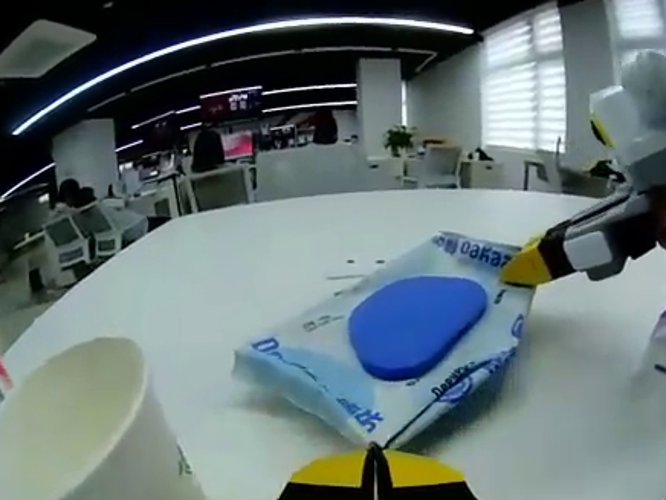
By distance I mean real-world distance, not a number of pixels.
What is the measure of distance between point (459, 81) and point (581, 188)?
3571 mm

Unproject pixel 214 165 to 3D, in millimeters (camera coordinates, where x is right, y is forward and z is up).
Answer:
(-813, 2065, 587)

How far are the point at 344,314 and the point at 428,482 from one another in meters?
0.145

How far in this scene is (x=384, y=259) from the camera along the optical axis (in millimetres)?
376

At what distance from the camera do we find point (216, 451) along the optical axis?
0.450 feet

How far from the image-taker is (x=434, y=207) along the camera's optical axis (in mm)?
666

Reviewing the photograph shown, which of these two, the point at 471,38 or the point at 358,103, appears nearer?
the point at 471,38

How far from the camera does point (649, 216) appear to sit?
10.9 centimetres

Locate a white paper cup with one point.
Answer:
(84, 450)

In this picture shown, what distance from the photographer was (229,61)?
182.42 inches

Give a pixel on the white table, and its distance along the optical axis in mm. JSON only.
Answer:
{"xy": [268, 266], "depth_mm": 391}

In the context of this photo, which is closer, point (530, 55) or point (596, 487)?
point (596, 487)

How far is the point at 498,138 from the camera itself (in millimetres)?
3769

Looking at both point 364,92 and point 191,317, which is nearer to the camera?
point 191,317

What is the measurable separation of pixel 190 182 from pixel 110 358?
220.1 centimetres

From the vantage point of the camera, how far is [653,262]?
32.0 centimetres

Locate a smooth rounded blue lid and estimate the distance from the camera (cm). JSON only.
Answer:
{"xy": [417, 324], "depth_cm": 18.5}

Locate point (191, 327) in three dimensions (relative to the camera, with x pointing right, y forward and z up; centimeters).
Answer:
(-12.8, 26.4, -6.4)

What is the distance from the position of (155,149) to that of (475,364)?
4.143 meters

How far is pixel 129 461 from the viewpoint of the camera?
0.054m
